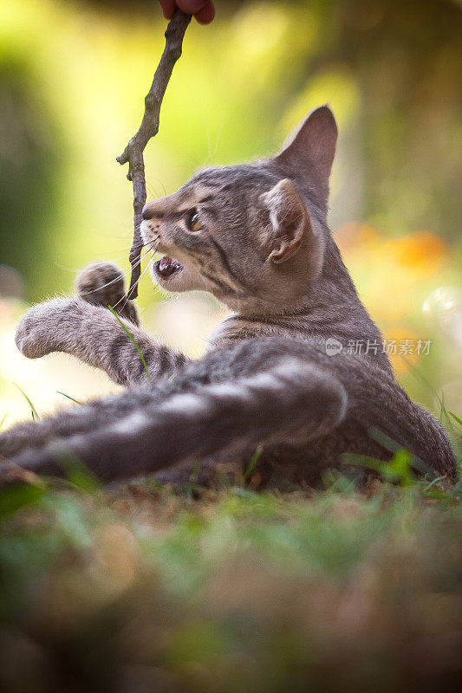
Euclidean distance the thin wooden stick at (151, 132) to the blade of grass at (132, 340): 113 millimetres
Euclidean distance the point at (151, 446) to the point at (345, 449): 101 millimetres
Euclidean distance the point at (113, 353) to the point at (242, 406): 151 millimetres
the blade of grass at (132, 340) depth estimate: 483 millimetres
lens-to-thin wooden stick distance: 486 millimetres
